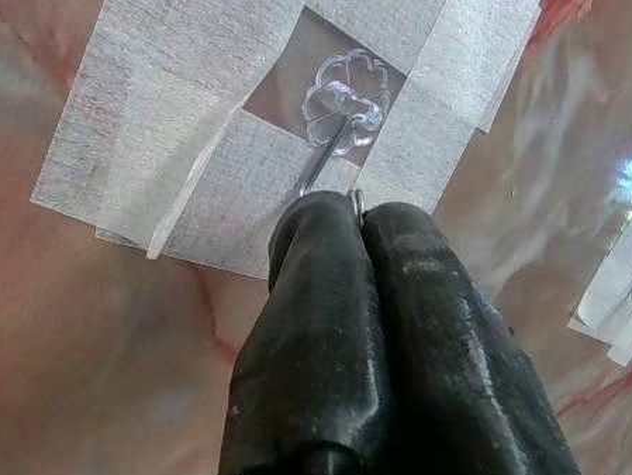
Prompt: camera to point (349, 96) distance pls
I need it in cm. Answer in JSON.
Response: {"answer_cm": 12.6}

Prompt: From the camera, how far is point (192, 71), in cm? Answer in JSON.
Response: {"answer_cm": 10.3}

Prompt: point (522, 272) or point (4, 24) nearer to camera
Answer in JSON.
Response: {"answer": "point (4, 24)"}

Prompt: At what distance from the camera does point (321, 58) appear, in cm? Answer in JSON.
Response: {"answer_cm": 11.8}

